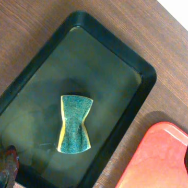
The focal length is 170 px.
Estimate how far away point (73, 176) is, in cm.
29.1
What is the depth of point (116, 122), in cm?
32.2
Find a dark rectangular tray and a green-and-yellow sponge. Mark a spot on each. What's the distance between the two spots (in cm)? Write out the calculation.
Dark rectangular tray: pixel (107, 68), depth ~ 32.8 cm
Green-and-yellow sponge: pixel (75, 124), depth ~ 27.4 cm
Offset across the image ~ 11.2 cm
Depth offset = 32.8 - 27.4 = 5.4 cm
Straight-line distance = sqrt(offset across the image**2 + depth offset**2) = sqrt(11.2**2 + 5.4**2) = 12.4 cm
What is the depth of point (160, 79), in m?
0.364
